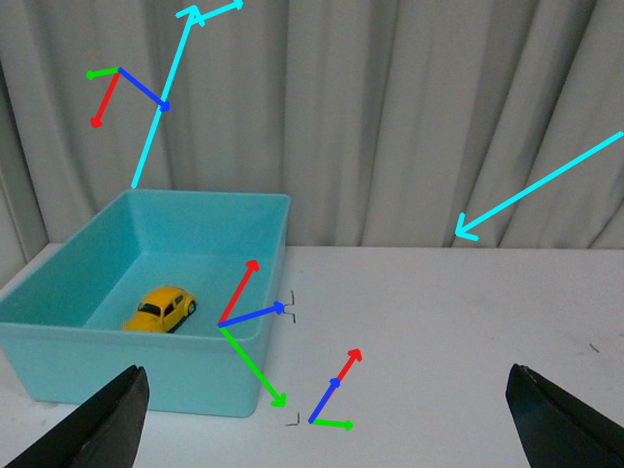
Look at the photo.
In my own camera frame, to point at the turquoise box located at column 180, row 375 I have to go down.
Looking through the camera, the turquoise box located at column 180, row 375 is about 14.7 inches away.
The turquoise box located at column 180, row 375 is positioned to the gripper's left.
